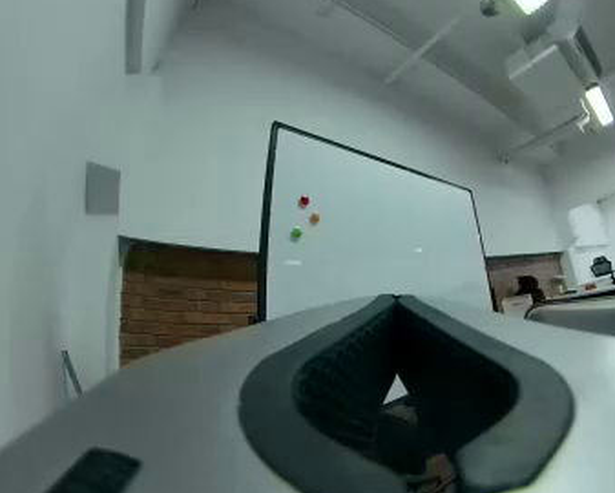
<question>Can you tell me which is farther away, the spot at (254, 243) or the whiteboard at (365, 236)?</question>
<answer>the spot at (254, 243)</answer>
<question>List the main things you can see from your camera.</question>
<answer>I can see a whiteboard with three round coloured magnets, a grey surface, white walls, sections of brick wall, ceiling lights and dark gripper fingers.</answer>
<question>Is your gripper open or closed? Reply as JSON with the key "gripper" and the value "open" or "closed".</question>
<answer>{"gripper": "closed"}</answer>
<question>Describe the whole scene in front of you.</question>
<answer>I'm looking low across a smooth grey surface in a white-walled room with exposed brick along the lower wall. A black-framed board stands beyond it, and lights and pipes run along the ceiling at the upper right. My dark gripper fingers are in the foreground, and some furniture and other items are at the right edge.</answer>
